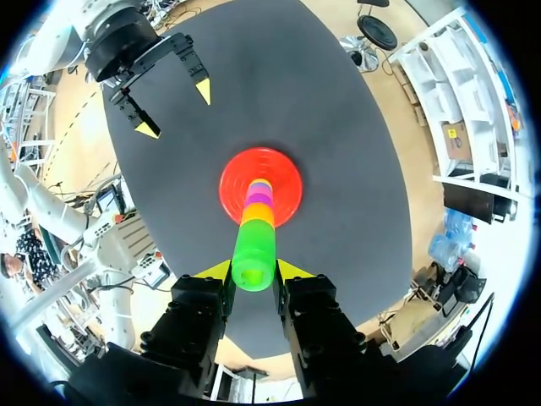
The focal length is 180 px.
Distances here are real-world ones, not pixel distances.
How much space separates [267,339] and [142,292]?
1658mm

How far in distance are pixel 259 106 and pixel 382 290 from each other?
0.64 meters

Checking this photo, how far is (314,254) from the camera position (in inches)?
15.79

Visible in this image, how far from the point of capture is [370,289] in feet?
1.37

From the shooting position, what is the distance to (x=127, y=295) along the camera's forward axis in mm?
403

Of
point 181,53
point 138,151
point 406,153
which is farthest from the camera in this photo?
point 406,153

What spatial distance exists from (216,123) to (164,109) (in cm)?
14.7

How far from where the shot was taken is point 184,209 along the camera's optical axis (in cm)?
39.2

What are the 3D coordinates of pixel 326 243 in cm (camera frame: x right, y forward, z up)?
(15.8, 39.5, -10.8)

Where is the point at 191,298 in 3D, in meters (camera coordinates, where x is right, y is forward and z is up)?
(-0.031, 0.066, -0.045)

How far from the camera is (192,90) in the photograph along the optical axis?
33.8 centimetres

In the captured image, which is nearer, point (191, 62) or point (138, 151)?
point (191, 62)

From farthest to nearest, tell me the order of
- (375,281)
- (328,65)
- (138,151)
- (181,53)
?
(375,281) → (138,151) → (328,65) → (181,53)

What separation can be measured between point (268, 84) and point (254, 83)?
0.03m

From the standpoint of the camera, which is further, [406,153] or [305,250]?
[406,153]

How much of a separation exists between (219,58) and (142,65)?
26.0cm

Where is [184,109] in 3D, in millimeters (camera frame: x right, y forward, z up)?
(-173, 348, 201)

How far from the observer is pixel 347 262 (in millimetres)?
403

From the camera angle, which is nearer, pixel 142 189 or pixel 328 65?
pixel 328 65

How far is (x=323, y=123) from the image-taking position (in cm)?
34.5

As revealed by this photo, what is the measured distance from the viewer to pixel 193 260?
0.42 meters

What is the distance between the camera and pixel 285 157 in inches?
13.42

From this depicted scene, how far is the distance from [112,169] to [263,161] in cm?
151.0
